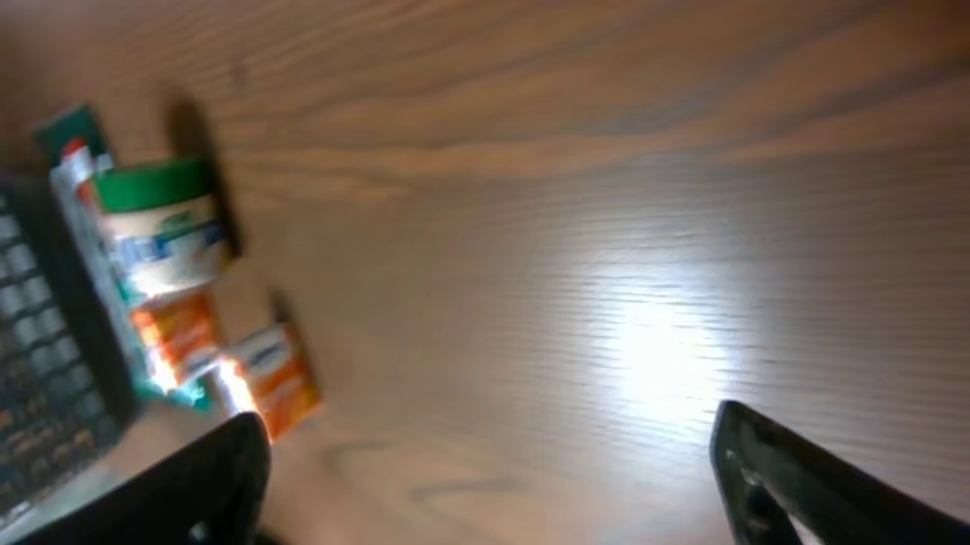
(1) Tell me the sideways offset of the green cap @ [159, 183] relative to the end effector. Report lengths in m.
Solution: 0.205 left
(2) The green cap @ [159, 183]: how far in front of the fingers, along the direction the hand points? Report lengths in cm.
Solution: 23.1
